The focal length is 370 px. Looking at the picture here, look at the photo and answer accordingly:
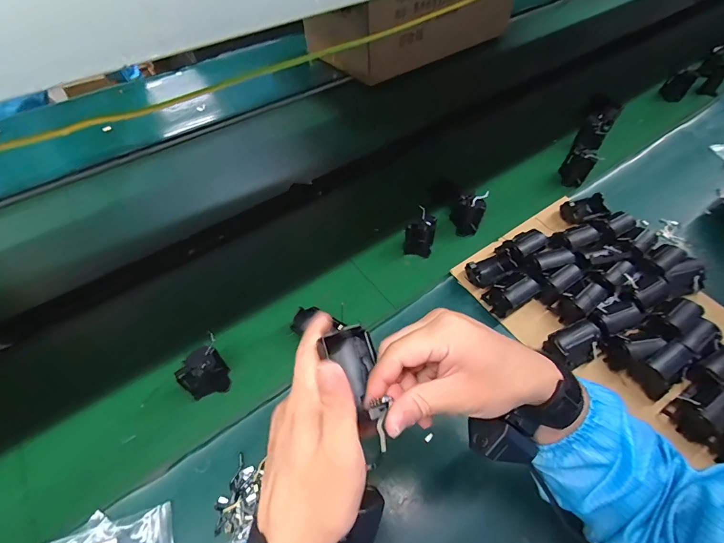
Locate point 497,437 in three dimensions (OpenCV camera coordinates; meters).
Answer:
(0.103, 0.126, 0.282)

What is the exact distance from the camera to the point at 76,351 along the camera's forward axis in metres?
0.625

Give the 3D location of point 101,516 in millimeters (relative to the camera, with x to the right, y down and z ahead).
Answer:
(-285, 268, 407)

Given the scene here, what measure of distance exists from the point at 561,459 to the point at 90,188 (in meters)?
1.082

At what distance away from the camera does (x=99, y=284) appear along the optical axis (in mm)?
647

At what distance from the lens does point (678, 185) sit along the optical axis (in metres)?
0.717

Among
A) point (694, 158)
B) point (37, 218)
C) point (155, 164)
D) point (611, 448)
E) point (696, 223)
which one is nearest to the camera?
point (611, 448)

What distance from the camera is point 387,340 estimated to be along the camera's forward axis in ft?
0.952

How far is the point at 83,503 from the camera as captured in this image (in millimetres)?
415

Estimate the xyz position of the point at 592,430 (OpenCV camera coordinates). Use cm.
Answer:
(18.9, 13.1, 30.5)

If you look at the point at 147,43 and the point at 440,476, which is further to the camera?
the point at 440,476

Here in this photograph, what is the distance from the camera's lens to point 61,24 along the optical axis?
0.455 ft

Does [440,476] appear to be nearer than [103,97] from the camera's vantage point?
Yes

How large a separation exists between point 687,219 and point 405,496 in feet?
2.460

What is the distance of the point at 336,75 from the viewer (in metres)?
1.041

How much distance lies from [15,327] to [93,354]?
11.4cm

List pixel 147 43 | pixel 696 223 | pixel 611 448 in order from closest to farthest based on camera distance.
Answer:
pixel 147 43 → pixel 611 448 → pixel 696 223

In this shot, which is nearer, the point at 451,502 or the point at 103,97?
the point at 451,502

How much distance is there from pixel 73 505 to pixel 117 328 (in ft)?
1.042

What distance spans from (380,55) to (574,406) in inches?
34.77

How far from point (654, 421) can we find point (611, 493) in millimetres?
223

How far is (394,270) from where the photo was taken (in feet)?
2.019

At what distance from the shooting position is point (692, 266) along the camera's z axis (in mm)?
546
